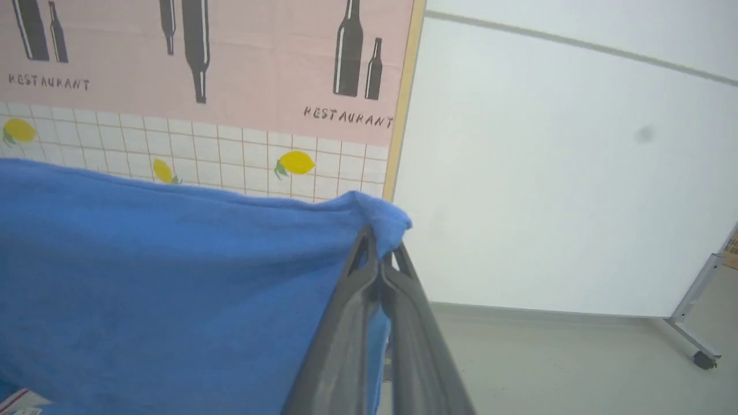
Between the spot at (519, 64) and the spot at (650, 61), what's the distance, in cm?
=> 29.5
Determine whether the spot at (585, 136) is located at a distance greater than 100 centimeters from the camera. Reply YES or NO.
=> NO
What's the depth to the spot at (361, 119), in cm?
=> 48.9
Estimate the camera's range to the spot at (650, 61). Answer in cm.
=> 58.6
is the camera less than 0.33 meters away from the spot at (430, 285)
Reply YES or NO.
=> NO
